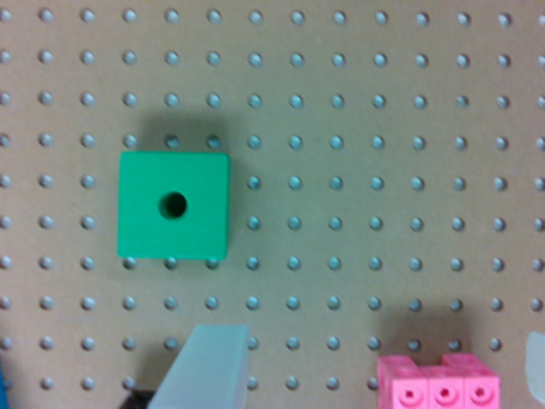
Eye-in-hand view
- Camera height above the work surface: 32.2 cm
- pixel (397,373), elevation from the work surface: 3.1 cm
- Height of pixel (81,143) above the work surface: 0.0 cm
